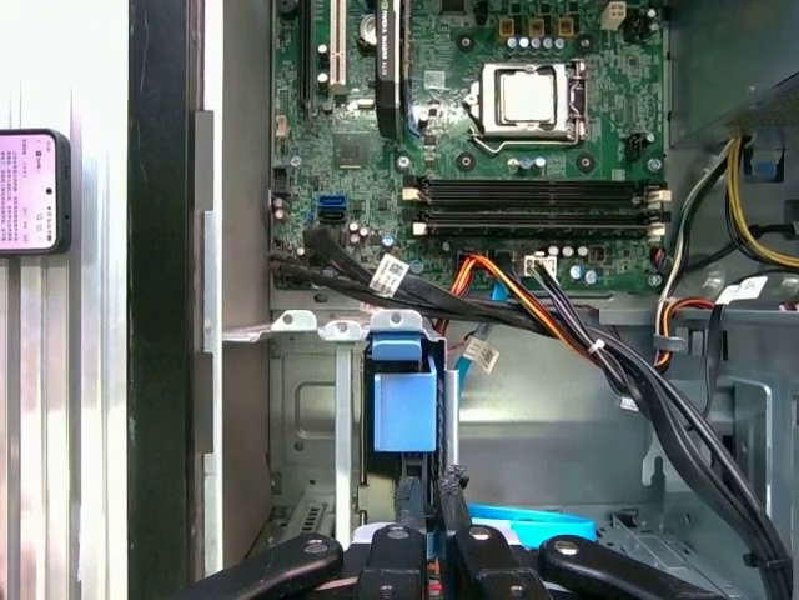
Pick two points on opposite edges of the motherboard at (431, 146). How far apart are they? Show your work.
True size ≈ 24.5 cm
Endpoints: (275, 146), (664, 146)
Size in the image = 664 - 275 = 389 px
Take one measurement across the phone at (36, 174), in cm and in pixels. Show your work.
True size ≈ 7.9 cm
Endpoints: (36, 129), (36, 254)
Size in the image = 254 - 129 = 125 px
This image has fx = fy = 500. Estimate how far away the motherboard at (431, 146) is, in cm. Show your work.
Distance = focal length * true size / size in the image = 500 * 24.5 / 389 = 31.5 cm
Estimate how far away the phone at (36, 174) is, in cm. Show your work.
Distance = focal length * true size / size in the image = 500 * 7.9 / 125 = 31.6 cm
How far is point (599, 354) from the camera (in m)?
0.250
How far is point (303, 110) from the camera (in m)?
0.307
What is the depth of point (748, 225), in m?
0.320
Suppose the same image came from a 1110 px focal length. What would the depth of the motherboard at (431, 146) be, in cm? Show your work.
Distance = focal length * true size / size in the image = 1110 * 24.5 / 389 = 69.9 cm
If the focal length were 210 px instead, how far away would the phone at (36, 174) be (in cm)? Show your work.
Distance = focal length * true size / size in the image = 210 * 7.9 / 125 = 13.3 cm
